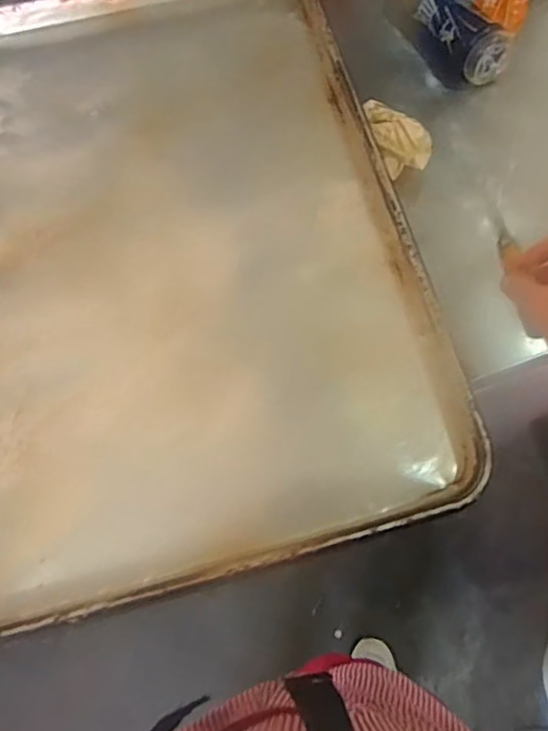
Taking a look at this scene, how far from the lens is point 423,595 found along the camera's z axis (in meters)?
1.258

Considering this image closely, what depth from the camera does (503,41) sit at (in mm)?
671

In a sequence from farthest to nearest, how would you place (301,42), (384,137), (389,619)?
(389,619) → (384,137) → (301,42)

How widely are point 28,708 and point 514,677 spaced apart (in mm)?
966

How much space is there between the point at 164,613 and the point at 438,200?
1.050m

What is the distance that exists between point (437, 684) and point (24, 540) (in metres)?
1.059

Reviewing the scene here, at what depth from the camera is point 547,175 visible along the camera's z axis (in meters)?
0.693

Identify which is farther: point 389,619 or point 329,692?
point 389,619

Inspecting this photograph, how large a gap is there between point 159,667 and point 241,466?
1016 mm

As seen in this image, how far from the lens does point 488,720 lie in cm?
115.4

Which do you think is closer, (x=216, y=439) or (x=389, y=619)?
(x=216, y=439)

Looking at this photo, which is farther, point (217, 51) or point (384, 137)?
point (384, 137)

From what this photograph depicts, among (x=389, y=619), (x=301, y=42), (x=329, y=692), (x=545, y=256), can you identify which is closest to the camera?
(x=329, y=692)

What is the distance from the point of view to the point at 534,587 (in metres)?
1.207

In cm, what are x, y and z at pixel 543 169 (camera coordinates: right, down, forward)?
(35.4, -25.5, 69.7)

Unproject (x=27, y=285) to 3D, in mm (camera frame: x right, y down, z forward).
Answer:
(-203, -70, 505)

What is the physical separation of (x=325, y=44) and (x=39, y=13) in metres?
0.312

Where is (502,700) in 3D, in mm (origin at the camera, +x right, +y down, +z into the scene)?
(463, 661, 1158)

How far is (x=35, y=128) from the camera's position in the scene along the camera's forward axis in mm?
592

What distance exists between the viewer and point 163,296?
49.2 cm

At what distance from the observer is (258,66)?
57.5 centimetres

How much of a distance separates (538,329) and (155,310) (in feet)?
1.007

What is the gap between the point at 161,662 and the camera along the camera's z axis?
4.210 feet
